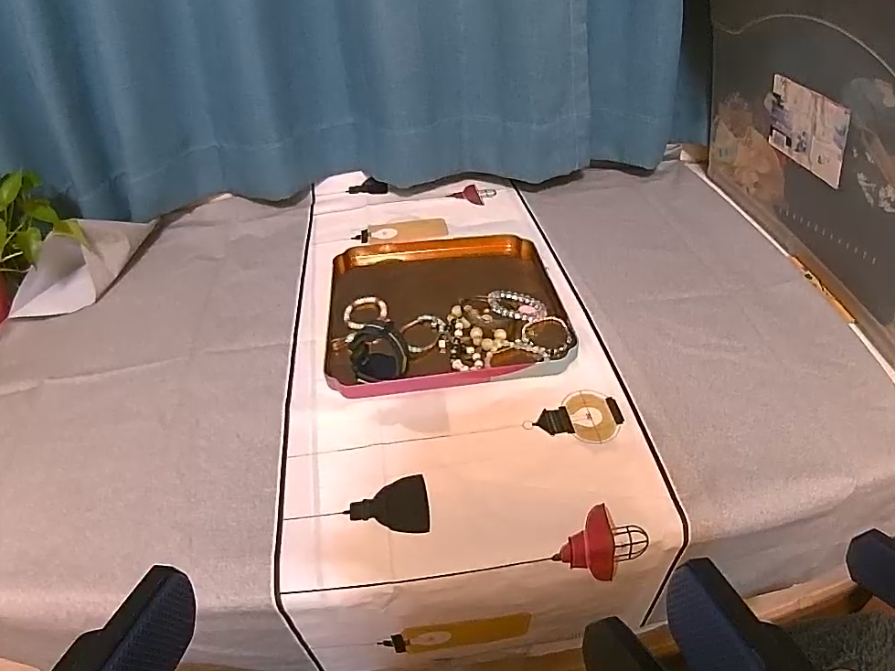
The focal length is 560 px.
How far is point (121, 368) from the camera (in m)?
0.614
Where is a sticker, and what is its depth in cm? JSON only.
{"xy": [806, 123], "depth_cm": 54.7}
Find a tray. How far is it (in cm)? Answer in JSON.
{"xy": [415, 276], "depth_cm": 68.7}
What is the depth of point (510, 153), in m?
0.790
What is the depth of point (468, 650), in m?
0.497
